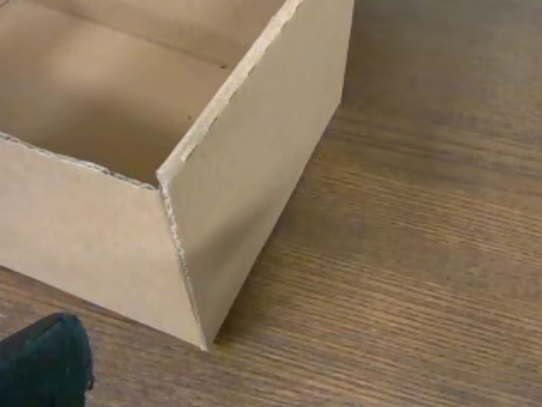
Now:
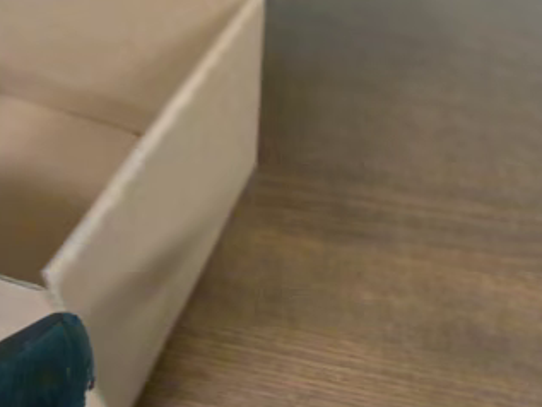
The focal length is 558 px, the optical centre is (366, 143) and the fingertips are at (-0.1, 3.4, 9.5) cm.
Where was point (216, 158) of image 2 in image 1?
[311, 81]
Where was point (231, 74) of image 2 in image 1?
out of view
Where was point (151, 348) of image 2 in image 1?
[240, 271]
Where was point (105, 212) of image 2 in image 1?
[212, 119]
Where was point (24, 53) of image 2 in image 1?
out of view
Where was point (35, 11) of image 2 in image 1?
out of view
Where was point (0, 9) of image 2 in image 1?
out of view
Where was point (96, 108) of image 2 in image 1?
[185, 39]
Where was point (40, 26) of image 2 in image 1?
out of view
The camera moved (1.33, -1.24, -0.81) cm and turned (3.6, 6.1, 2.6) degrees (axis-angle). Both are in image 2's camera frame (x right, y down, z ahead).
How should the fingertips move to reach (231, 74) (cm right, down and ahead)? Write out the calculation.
Same point in image 1: out of view, so can't triangulate
Depth: about 19.5 cm
Right of the camera = (x - centre x) * depth / focal length = (231 - 366) * 19.5 / 558 = -4.7 cm
Down from the camera = (y - centre y) * depth / focal length = (74 - 143) * 19.5 / 558 = -2.4 cm
From the fingertips = (right, down, depth) - fingertips = (-4.7, -2.4, 19.5) - (-0.1, 3.4, 9.5) = (-4.6, -5.8, 10.0) cm
If I closed now, would that point be between the fingertips? no
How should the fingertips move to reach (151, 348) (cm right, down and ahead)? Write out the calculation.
Same point in image 1: (240, 271)
Lens distortion: small
With the camera's turn undone = (240, 271) rotated by (-3.6, -6.1, -2.6) degrees = (180, 320)
Shift in x = 180 - 151 = 29 px
Pixels from centre = 180 - 366 = -186 px
Depth = (focal length * move right - pixels from centre * move ahead) / shift = (558 * 1.33 - (-186) * (-0.81)) / 29 = (742.14 - 150.66) / 29 = 591.48 / 29 = 20.4 cm
Right of the camera = (x - centre x) * depth / focal length = (151 - 366) * 20.4 / 558 = -7.9 cm
Down from the camera = (y - centre y) * depth / focal length = (348 - 143) * 20.4 / 558 = 7.5 cm
From the fingertips = (right, down, depth) - fingertips = (-7.9, 7.5, 20.4) - (-0.1, 3.4, 9.5) = (-7.8, 4.1, 10.9) cm
If I closed now, would that point be between the fingertips? no
